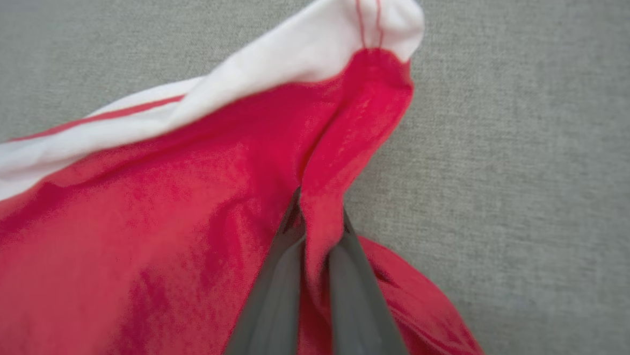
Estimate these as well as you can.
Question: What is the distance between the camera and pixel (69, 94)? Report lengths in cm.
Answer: 12.7 centimetres.

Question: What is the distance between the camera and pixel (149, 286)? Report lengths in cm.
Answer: 9.9 centimetres.

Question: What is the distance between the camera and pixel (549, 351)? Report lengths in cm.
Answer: 8.8 centimetres.

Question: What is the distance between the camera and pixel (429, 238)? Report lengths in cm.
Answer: 9.7 centimetres.

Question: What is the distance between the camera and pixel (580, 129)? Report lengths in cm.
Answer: 10.0 centimetres.

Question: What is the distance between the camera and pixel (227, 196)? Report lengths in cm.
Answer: 10.7 centimetres.

